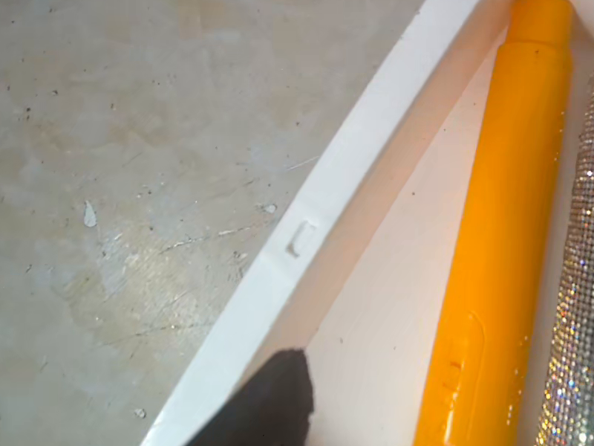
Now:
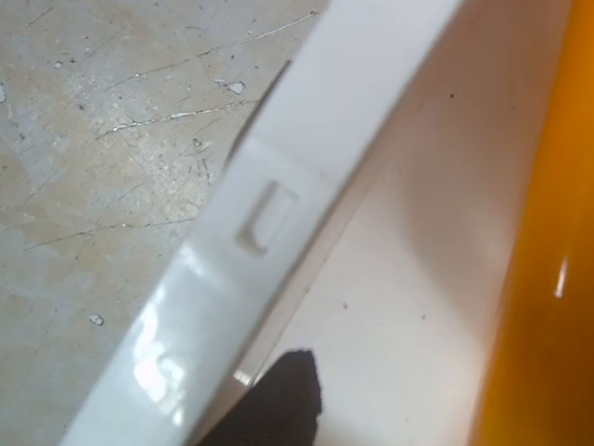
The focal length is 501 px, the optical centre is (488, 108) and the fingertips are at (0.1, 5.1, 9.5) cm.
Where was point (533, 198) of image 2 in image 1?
[455, 255]
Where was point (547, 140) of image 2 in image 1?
[466, 214]
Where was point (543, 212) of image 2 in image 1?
[460, 263]
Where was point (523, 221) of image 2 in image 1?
[450, 271]
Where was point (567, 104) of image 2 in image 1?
[473, 196]
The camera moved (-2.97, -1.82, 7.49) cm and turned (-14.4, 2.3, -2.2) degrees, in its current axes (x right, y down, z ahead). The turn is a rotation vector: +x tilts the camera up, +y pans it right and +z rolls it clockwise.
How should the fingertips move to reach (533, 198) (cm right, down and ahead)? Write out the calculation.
Match in image 1: (455, 255)
Lens distortion: small
With the camera's turn undone = (455, 255) rotated by (14.4, -2.3, 2.2) degrees = (433, 124)
Shift in x = 433 - 533 = -100 px
Pixels from centre = 433 - 488 = -55 px
Depth = (focal length * move right - pixels from centre * move ahead) / shift = (501 * (-2.97) - (-55) * 7.49) / (-100) = (-1487.97 - (-411.95)) / (-100) = -1076.02 / (-100) = 10.8 cm
Right of the camera = (x - centre x) * depth / focal length = (533 - 488) * 10.8 / 501 = 1.0 cm
Down from the camera = (y - centre y) * depth / focal length = (198 - 108) * 10.8 / 501 = 1.9 cm
From the fingertips = (right, down, depth) - fingertips = (1.0, 1.9, 10.8) - (0.1, 5.1, 9.5) = (0.9, -3.2, 1.3) cm
Would the fingertips close on that exact spot? no
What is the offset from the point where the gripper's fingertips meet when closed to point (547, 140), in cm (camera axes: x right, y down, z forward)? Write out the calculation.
Match in image 1: (466, 214)
Lens distortion: small
With the camera's turn undone = (466, 214) rotated by (14.4, -2.3, 2.2) degrees = (445, 85)
Shift in x = 445 - 547 = -102 px
Pixels from centre = 445 - 488 = -43 px
Depth = (focal length * move right - pixels from centre * move ahead) / shift = (501 * (-2.97) - (-43) * 7.49) / (-102) = (-1487.97 - (-322.07)) / (-102) = -1165.9 / (-102) = 11.4 cm
Right of the camera = (x - centre x) * depth / focal length = (547 - 488) * 11.4 / 501 = 1.3 cm
Down from the camera = (y - centre y) * depth / focal length = (140 - 108) * 11.4 / 501 = 0.7 cm
From the fingertips = (right, down, depth) - fingertips = (1.3, 0.7, 11.4) - (0.1, 5.1, 9.5) = (1.2, -4.4, 1.9) cm
Would the fingertips close on that exact spot? no
